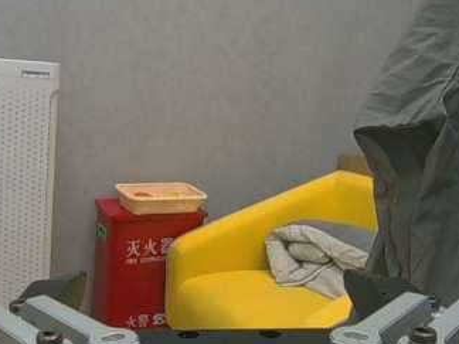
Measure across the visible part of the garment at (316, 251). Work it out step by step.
True span ≈ 21.9 cm
Opposite edges: (313, 289), (319, 222)
Span in pixels = √((319 − 313)² + (289 − 222)²) = 67 px
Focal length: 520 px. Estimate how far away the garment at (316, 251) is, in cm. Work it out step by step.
Distance from the camera = focal length × true span / span in pixels = 520 × 21.9 / 67 = 170.0 cm
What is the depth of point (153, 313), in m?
1.685
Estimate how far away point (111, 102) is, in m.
1.676
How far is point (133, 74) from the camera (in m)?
1.684
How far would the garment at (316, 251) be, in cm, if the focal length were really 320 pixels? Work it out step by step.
Distance from the camera = focal length × true span / span in pixels = 320 × 21.9 / 67 = 104.6 cm
